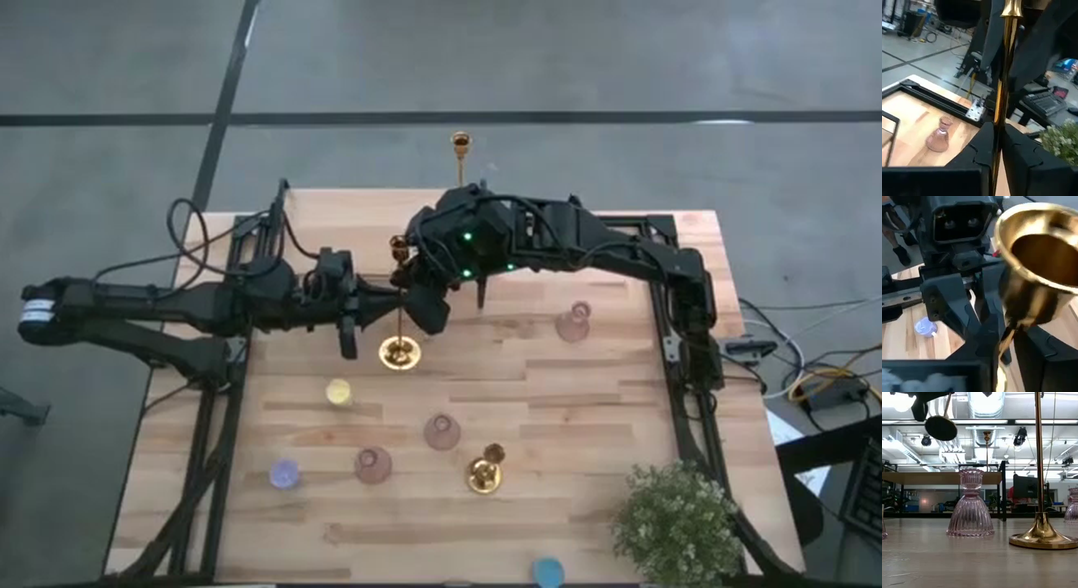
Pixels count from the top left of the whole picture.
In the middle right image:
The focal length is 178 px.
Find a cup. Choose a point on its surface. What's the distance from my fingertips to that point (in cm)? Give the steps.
Where the fingertips would meet: pixel (1008, 323), depth ~ 10.9 cm
Cup: pixel (1057, 250), depth ~ 9.3 cm
Forward = object depth - fingertip depth = 9.3 - 10.9 = -1.6 cm
Right of the fingertips ~ 2.4 cm
Down from the fingertips ~ -4.1 cm
Distance = sqrt(forward**2 + right**2 + down**2) = sqrt((-1.6)**2 + 2.4**2 + (-4.1)**2) = 5.0 cm
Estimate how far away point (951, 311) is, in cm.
13.6
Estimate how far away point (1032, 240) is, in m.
0.093
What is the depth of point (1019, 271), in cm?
6.7
